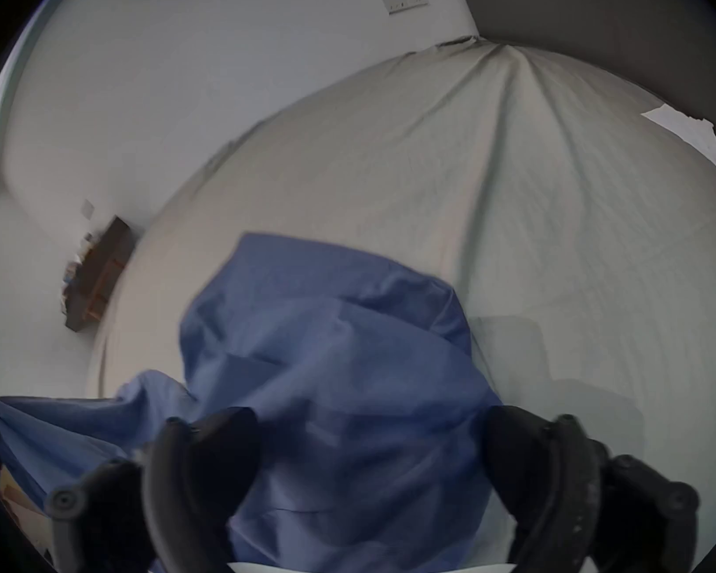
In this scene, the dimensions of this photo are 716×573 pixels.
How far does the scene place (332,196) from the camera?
0.277 m

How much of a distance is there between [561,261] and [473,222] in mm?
72

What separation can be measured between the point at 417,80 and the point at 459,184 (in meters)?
0.433

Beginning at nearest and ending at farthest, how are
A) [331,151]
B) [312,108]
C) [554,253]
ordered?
[554,253], [331,151], [312,108]

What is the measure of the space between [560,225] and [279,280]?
282 millimetres

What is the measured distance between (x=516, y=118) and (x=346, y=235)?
0.836 ft

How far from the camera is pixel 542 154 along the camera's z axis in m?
0.175

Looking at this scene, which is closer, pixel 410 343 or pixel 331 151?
pixel 410 343

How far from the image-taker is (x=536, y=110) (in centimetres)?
21.1

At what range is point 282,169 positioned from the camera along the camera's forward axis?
0.410 meters

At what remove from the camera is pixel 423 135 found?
0.270 metres

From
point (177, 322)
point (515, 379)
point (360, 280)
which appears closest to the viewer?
point (515, 379)

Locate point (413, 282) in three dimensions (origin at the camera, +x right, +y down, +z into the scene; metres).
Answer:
(0.046, -0.003, 0.202)

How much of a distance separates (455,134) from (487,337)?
243 millimetres

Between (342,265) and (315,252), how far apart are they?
0.172 feet

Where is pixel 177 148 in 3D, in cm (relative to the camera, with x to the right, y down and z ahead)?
(-93.1, -70.1, 93.6)

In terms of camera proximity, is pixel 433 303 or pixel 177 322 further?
pixel 177 322

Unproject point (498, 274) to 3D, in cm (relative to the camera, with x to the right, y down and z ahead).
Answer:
(9.0, -0.8, 14.4)

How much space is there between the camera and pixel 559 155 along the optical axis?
0.542 feet

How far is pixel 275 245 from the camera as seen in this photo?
0.330 meters

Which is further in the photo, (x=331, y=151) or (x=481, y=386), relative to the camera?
(x=331, y=151)

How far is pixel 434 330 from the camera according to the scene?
17.2 cm

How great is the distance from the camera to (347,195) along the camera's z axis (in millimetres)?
263
